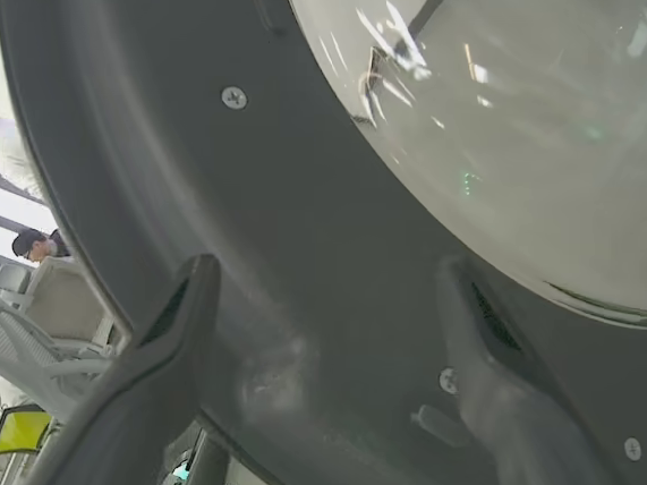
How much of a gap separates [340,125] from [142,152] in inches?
2.40

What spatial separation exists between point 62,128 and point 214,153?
0.129ft

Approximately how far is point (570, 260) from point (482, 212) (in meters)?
0.033

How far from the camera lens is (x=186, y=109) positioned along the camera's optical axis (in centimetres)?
15.0

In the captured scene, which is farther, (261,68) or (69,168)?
(261,68)

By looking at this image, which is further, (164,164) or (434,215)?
(434,215)

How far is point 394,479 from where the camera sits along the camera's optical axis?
0.521ft

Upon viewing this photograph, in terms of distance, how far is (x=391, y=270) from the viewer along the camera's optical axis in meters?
0.162

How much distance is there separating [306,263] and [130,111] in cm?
6.2

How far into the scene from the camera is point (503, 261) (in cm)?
17.8

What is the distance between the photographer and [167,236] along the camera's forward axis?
14.3cm

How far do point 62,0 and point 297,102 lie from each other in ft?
0.238

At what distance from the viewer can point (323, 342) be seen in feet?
0.501

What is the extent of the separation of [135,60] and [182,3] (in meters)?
0.026

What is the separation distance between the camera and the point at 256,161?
0.157 m

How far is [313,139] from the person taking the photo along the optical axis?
16.6 cm

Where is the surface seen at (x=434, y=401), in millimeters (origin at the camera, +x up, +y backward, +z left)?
(-44, -161, -31)

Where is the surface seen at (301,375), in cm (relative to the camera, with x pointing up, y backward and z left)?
(-3.5, -15.1, 0.6)

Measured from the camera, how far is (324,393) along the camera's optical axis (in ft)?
0.497

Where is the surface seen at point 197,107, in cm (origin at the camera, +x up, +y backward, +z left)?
(3.8, -15.3, 3.5)

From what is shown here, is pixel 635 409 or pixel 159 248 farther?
pixel 635 409
